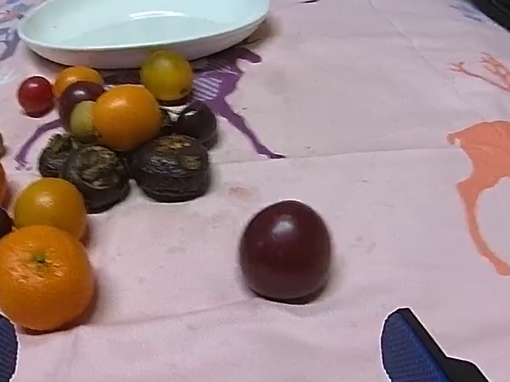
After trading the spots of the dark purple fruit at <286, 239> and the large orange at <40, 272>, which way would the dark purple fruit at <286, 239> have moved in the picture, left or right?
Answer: Left.
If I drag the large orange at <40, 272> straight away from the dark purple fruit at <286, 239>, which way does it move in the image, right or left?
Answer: Left.
